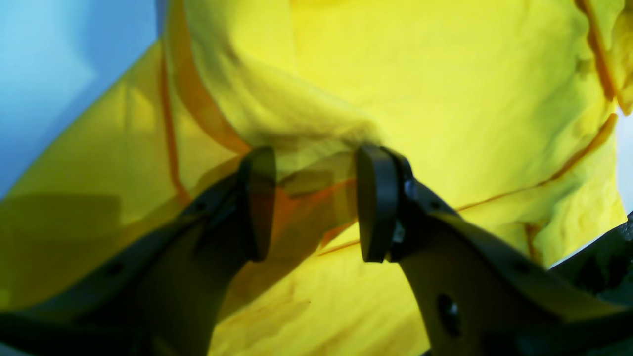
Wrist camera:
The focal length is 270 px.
range offset the spot at column 623, row 71 behind the spot at column 412, row 21:
14.8 centimetres
range offset the spot at column 347, row 97 behind the spot at column 77, row 264:
4.8 centimetres
range offset the spot at column 488, row 125 behind the spot at column 199, row 115:
10.6 centimetres
the spot at column 224, row 333 depth from viewpoint:
14.2 centimetres
Euclidean distance the spot at column 347, row 97 to the spot at column 199, row 115:
8.3 centimetres
line length the spot at column 77, row 264 to the spot at column 623, row 71:
54.7 centimetres
